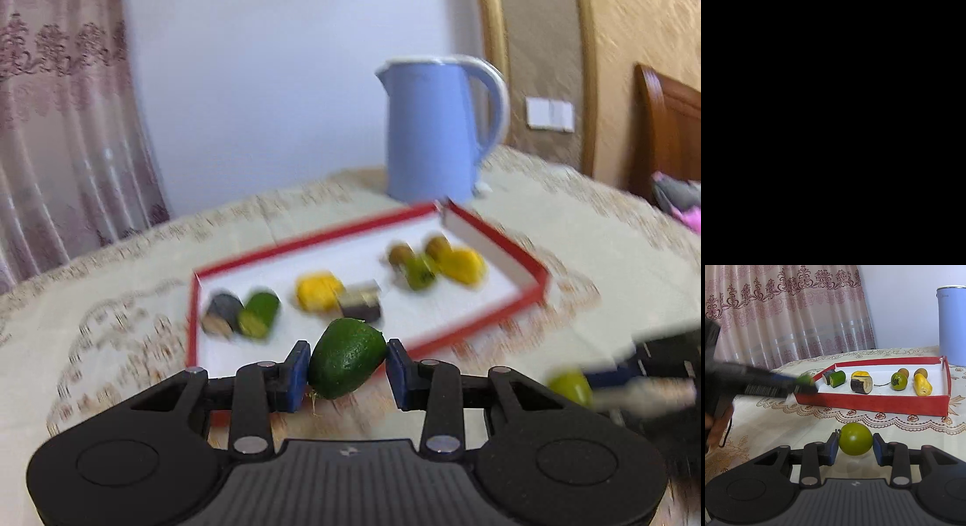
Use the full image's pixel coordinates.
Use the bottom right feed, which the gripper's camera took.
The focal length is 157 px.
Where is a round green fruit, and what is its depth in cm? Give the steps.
Position in the image: (855, 442)
Endpoints: (854, 455), (857, 422)
Size in the image = √((857 − 854)² + (455 − 422)²) = 33 px
Physical size ≈ 2.9 cm
Depth = focal length × physical size ÷ size in the image = 157 × 2.9 ÷ 33 = 13.8 cm
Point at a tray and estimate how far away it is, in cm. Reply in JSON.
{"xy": [875, 403], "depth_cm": 24.5}
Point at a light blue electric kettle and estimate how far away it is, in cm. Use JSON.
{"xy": [963, 326], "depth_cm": 30.9}
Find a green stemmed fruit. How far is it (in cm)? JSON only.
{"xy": [899, 381], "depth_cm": 28.5}
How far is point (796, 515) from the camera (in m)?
0.037
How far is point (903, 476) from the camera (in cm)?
6.0
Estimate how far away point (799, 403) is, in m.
0.346
